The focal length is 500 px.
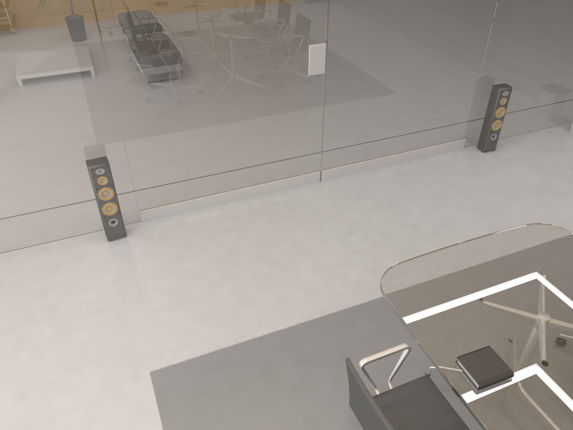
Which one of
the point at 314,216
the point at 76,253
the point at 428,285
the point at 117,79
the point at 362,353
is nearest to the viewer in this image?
the point at 428,285

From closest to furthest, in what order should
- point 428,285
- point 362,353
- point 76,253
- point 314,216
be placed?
point 428,285 < point 362,353 < point 76,253 < point 314,216

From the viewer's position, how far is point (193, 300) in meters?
3.53

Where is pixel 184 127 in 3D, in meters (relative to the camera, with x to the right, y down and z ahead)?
(-0.81, -0.70, 3.95)

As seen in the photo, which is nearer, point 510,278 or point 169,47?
point 510,278

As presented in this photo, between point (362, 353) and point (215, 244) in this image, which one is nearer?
point (362, 353)

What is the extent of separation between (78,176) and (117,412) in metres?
1.87

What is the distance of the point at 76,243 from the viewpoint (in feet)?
13.3

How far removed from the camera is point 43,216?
3.91 m

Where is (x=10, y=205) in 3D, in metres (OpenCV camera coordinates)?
(-2.09, -0.07, 3.75)

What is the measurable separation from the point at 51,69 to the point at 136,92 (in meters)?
0.57

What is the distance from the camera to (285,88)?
13.5ft

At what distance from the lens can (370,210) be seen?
4411 millimetres

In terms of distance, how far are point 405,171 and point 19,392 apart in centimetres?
374

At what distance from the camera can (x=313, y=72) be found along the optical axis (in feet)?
13.5

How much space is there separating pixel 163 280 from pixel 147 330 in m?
0.48

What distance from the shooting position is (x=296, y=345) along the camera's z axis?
3.20 meters

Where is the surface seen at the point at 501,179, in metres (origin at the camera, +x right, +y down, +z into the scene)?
(2.09, -0.35, 4.83)

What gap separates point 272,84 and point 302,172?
95cm

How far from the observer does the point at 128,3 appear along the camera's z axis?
10.8 ft

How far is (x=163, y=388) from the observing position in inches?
116

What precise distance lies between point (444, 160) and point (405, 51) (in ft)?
4.24

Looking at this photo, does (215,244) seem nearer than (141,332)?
No
